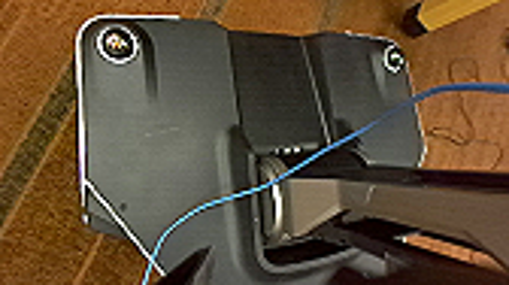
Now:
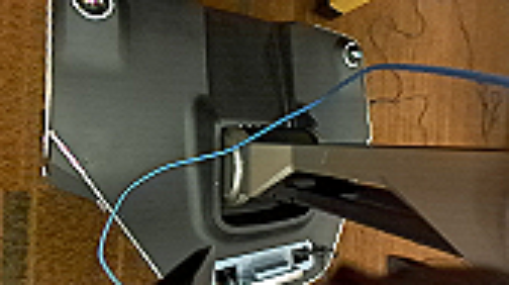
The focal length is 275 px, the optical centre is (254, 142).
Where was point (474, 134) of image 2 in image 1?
out of view
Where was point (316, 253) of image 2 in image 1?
out of view
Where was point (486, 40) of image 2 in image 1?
out of view
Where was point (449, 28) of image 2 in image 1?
out of view
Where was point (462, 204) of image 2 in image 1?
out of view
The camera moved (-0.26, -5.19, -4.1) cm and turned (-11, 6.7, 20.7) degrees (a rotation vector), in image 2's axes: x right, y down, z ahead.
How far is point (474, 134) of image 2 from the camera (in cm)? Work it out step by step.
In image 1: out of view, so can't triangulate
Estimated depth ≈ 151.5 cm
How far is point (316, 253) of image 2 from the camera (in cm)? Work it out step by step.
In image 1: out of view, so can't triangulate
Estimated depth ≈ 55.4 cm
